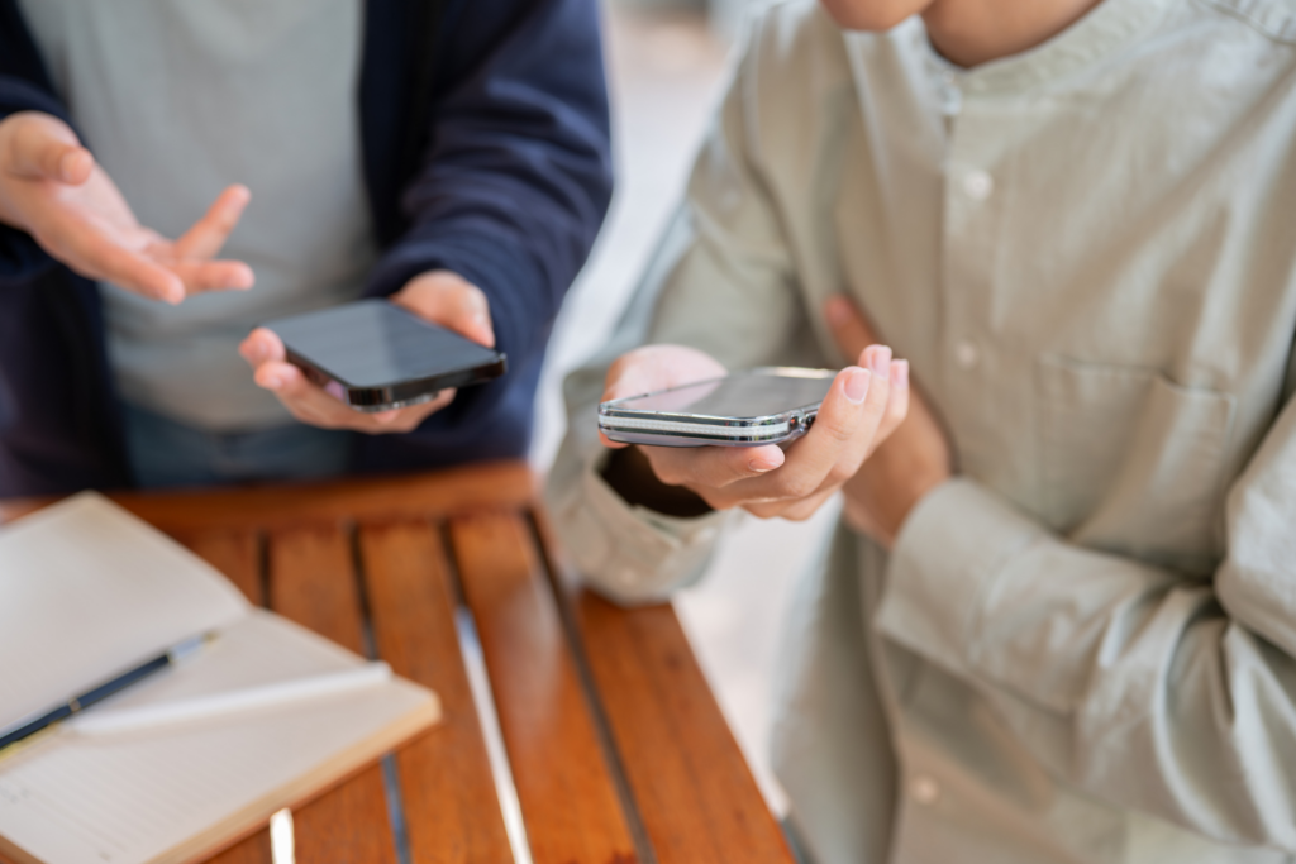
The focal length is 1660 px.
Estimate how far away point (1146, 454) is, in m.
0.954
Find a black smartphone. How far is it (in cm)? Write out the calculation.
Location: (381, 354)
Opposite edges: (262, 325), (503, 372)
Size in pixels = sqrt((503 - 262)**2 + (372 - 325)**2) = 246 px
Actual size ~ 13.7 cm
Depth = focal length * actual size / size in pixels = 1660 * 13.7 / 246 = 92.4 cm
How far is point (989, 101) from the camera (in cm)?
97.7
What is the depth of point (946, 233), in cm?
100.4
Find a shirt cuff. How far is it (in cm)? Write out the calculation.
Location: (949, 569)
Opposite edges: (913, 649), (985, 491)
Size in pixels = sqrt((985 - 913)**2 + (649 - 491)**2) = 174 px
Actual size ~ 10.4 cm
Depth = focal length * actual size / size in pixels = 1660 * 10.4 / 174 = 99.2 cm
